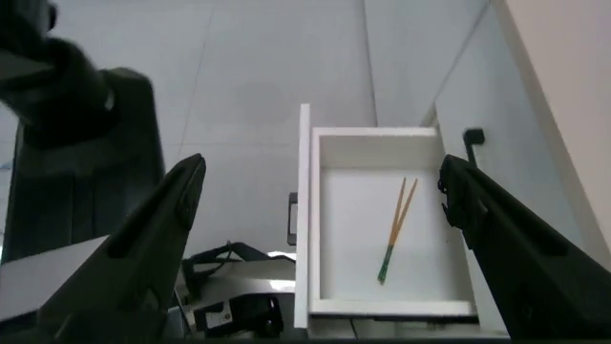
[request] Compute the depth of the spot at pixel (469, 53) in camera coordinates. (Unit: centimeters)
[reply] 42.7
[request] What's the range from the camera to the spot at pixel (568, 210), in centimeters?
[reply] 25.0
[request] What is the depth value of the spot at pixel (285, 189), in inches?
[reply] 42.4
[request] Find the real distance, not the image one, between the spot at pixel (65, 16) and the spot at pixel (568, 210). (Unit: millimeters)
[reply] 2333
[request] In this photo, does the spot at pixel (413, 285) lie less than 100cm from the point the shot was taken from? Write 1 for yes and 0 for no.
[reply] 1
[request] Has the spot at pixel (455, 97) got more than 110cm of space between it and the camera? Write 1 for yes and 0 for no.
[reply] 0
